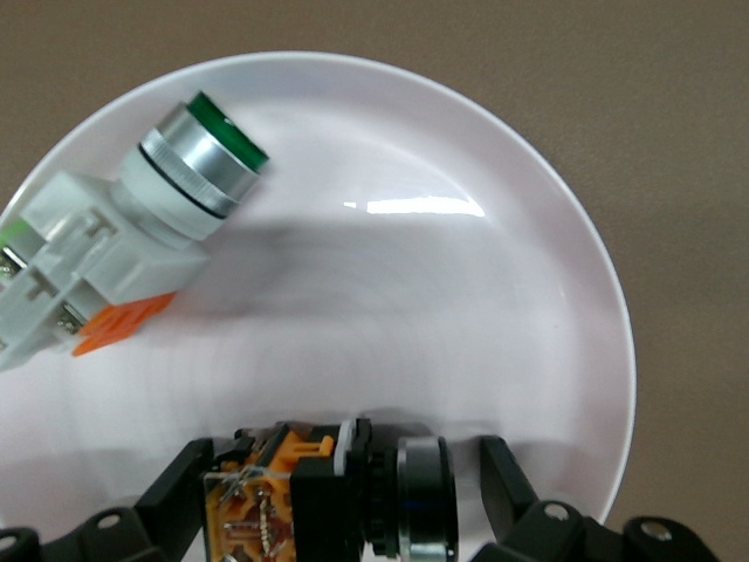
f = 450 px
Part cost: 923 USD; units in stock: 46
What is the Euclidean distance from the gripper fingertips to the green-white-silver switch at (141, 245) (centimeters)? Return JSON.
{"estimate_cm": 10.0}

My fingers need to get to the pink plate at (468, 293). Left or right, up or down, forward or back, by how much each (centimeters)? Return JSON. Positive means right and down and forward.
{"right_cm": 3.8, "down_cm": -6.0, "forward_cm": -2.3}

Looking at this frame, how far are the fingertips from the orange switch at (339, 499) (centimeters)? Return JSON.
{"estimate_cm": 4.7}

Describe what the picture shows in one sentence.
A black gripper is around a black and orange switch-like part over a pale round plate, which also holds a white and silver part with a green cap, on a brown surface.

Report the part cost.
The part cost is 923 USD.

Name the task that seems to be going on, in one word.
Grasping

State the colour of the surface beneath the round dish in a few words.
Brown

